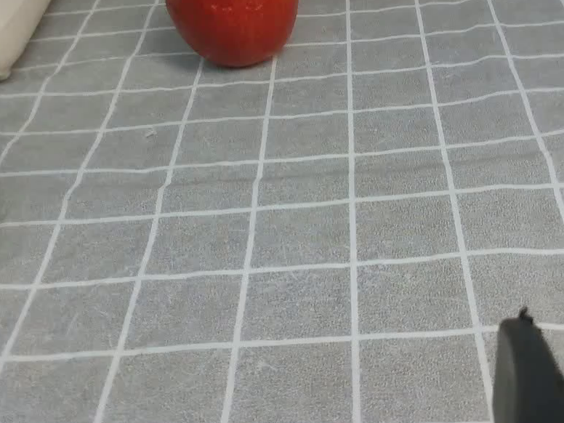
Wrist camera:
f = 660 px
1. Nearer to camera: pixel (291, 410), or pixel (30, 95)? Return JSON.
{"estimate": "pixel (291, 410)"}
2. the camera and pixel (248, 365) less than 50 cm apart? Return JSON.
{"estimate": true}
3. Could you estimate how far pixel (323, 22) is from the camera in cm? Return JSON.
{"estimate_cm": 46}
